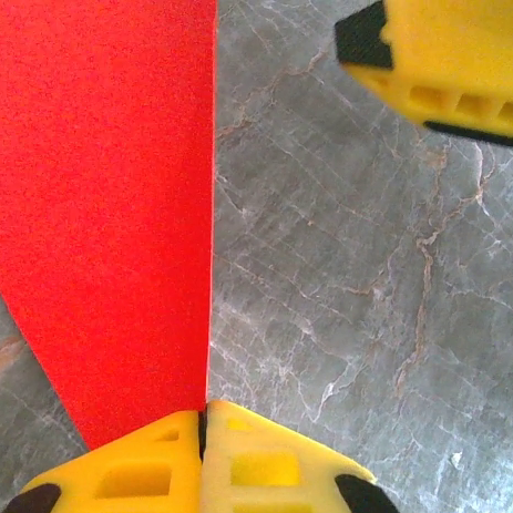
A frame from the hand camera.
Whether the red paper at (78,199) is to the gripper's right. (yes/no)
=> no
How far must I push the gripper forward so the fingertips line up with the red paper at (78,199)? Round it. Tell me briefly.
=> 6 centimeters ahead.
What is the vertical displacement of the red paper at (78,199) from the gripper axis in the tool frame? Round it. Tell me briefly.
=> I'd say 3 centimeters up.
